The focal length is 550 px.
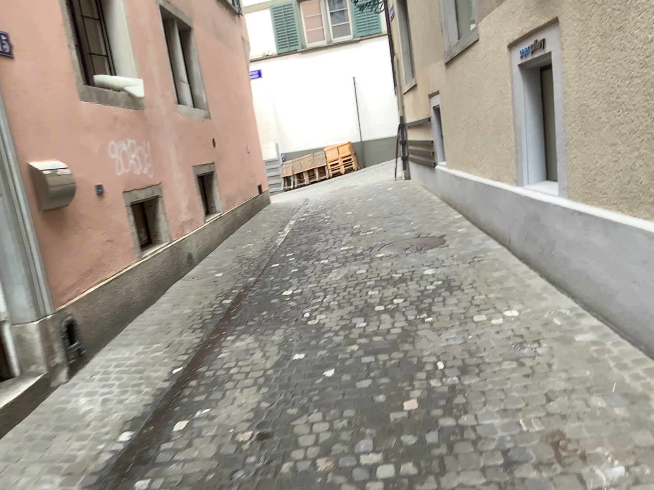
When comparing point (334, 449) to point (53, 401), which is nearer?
point (334, 449)

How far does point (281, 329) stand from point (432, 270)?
1562 millimetres

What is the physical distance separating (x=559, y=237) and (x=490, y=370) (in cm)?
136

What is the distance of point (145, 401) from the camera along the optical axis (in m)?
3.34

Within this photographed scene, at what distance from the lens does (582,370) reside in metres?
2.79

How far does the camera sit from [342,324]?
4.05m

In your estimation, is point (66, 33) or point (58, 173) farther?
point (66, 33)

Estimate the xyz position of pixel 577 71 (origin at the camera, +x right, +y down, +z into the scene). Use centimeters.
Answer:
(154, -104, 328)

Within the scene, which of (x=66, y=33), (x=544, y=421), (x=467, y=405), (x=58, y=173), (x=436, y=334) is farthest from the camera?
(x=66, y=33)

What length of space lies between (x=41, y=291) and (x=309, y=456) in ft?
7.17

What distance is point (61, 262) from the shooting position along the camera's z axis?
3.79 m

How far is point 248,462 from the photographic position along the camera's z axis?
2543 millimetres

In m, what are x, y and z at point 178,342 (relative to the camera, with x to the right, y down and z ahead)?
(-1.10, 0.75, 4.21)

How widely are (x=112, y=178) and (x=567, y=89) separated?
148 inches

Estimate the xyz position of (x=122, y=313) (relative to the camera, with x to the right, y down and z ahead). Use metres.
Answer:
(-1.66, 0.57, 4.56)

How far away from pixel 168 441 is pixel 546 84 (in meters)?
3.54

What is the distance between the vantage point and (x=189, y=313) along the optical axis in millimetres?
4844

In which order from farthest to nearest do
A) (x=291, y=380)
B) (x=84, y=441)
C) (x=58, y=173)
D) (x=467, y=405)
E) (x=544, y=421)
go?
(x=58, y=173)
(x=291, y=380)
(x=84, y=441)
(x=467, y=405)
(x=544, y=421)

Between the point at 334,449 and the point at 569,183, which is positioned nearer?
the point at 334,449

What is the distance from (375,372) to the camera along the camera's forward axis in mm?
3195

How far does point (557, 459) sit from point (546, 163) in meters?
2.66

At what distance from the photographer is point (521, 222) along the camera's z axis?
4.62 metres

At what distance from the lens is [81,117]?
4449mm
